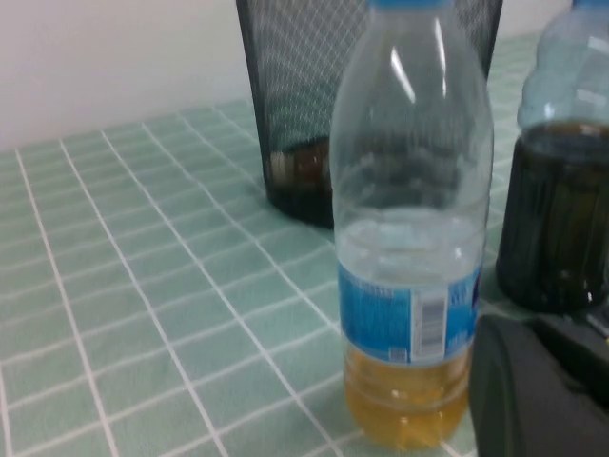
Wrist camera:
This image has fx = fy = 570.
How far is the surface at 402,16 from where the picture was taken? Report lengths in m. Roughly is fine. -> 0.19 m
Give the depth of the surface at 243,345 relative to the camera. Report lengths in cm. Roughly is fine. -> 34 cm
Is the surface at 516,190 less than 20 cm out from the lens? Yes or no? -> no
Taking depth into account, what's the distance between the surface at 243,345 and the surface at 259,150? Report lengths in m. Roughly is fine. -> 0.30 m
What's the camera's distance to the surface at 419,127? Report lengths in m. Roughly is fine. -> 0.20 m
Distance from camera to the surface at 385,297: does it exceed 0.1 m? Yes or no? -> yes
